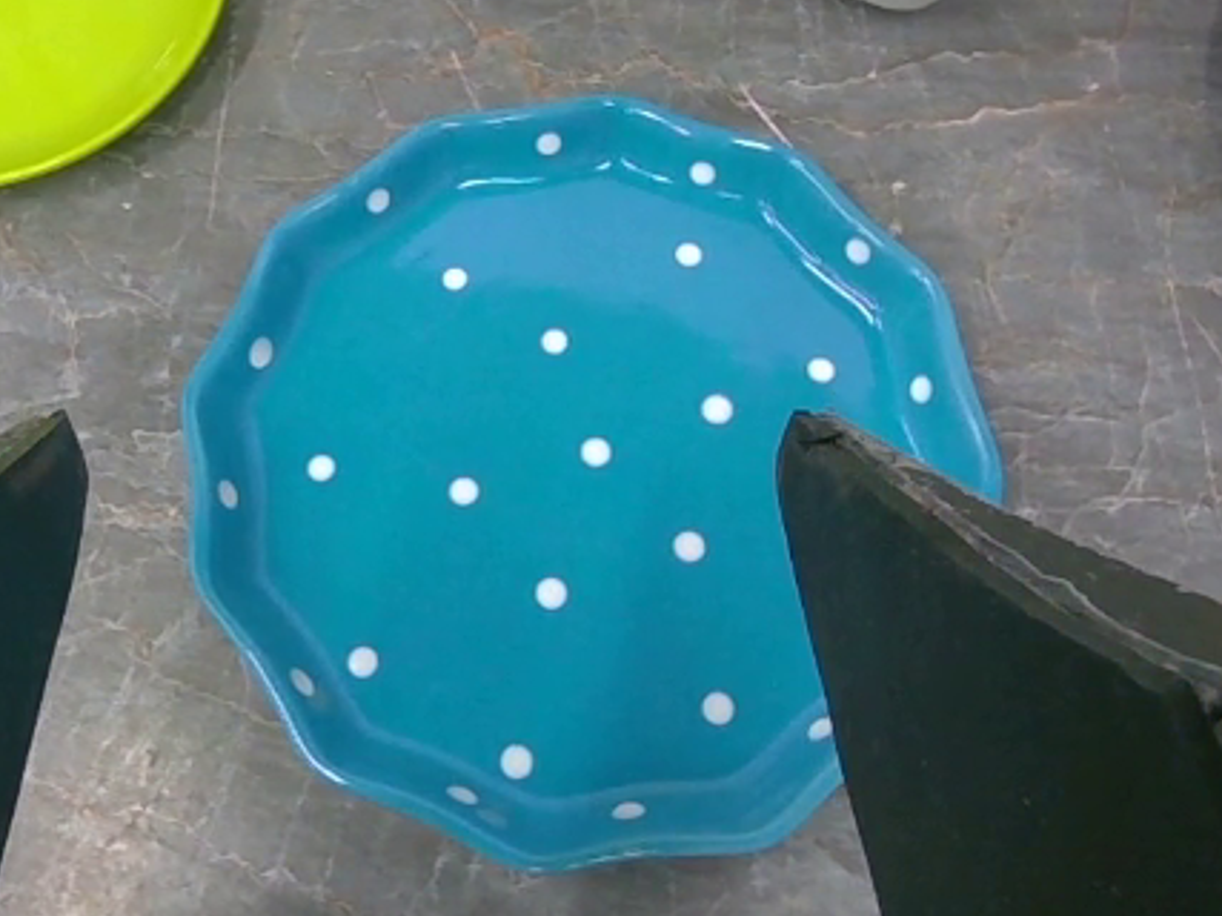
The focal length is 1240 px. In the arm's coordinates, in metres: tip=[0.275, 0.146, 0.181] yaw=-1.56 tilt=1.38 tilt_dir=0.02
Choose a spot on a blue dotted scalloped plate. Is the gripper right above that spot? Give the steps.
Blue dotted scalloped plate: at (550, 313)
Where the gripper would land: (492, 693)
Gap right in the picture ≈ 0.018 m
Gap up in the picture ≈ 0.099 m
Picture right, in the arm's axes = (cos(yaw), sin(yaw)) = (cos(-1.56), sin(-1.56)) = (0.011, -1.000)
Picture up, in the arm's axes = (-sin(yaw), cos(yaw)) = (1.000, 0.011)
Move = gap right × picture right + gap up × picture up = 0.018 × (0.011, -1.000) + 0.099 × (1.000, 0.011) = (0.099, -0.017) m
Goal = tip + move = (0.275, 0.146) + (0.099, -0.017) = (0.374, 0.129) m
Distance to move = √(0.099² + (-0.017)²) = 0.100 m
Lined up (within 0.02 m)? 0.100 ≥ 0.02, so no
